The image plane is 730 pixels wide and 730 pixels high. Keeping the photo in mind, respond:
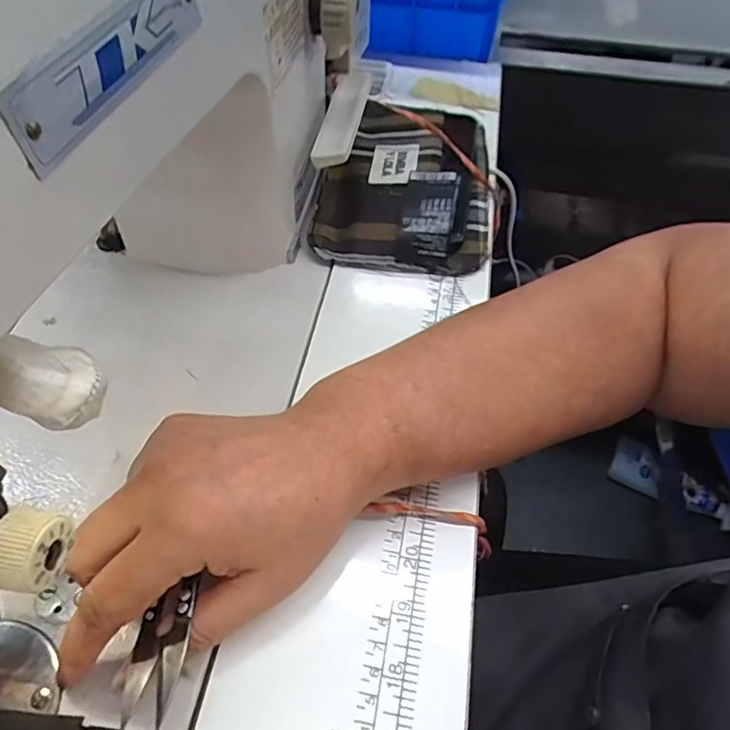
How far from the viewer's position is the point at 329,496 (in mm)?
231

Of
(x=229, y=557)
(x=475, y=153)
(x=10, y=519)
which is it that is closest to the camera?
(x=10, y=519)

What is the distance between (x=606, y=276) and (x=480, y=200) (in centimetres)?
15.6

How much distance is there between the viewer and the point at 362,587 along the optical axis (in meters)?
0.253

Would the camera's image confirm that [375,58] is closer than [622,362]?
No

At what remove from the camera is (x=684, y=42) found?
2.397 ft

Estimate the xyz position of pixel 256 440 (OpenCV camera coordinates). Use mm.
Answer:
(-46, 32, 237)

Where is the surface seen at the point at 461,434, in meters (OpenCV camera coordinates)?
(0.044, 0.032, 0.258)

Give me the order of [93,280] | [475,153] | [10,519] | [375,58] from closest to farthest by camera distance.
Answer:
[10,519] → [93,280] → [475,153] → [375,58]

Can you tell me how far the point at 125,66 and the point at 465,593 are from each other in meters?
0.243

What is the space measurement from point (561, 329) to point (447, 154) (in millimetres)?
207

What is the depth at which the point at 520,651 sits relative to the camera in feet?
1.297

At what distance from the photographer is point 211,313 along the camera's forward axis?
1.164 ft

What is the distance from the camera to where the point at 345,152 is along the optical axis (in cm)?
34.6

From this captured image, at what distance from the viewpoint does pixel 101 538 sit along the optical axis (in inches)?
8.38

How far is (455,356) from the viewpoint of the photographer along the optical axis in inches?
10.65

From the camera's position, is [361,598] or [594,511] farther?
[594,511]

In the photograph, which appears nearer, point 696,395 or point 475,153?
point 696,395

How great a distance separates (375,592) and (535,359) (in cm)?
13.5

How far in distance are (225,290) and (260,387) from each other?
0.084 metres

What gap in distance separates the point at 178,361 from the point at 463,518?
18.5 centimetres

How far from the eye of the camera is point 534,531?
1118mm

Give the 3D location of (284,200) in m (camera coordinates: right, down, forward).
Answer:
(-0.052, -0.107, 0.363)
